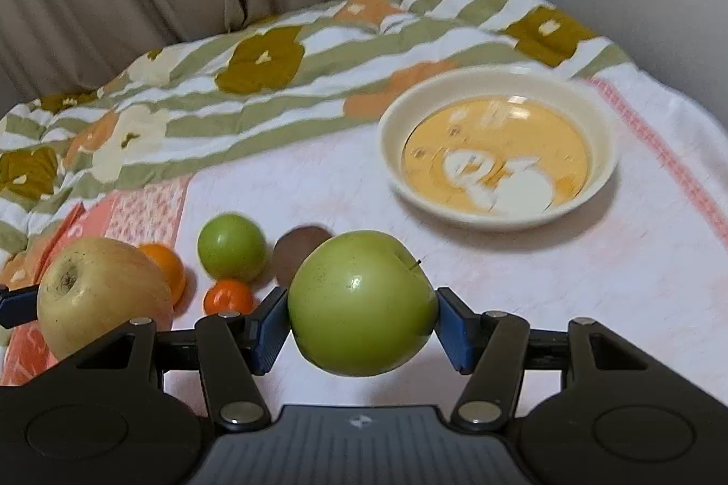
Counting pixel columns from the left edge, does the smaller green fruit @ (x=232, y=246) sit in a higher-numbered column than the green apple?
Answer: no
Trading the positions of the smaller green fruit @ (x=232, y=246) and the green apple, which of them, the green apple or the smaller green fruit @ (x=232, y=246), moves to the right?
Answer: the smaller green fruit
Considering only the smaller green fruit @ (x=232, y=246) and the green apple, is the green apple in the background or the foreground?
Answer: the foreground
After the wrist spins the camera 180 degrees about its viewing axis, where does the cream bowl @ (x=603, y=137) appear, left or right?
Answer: left
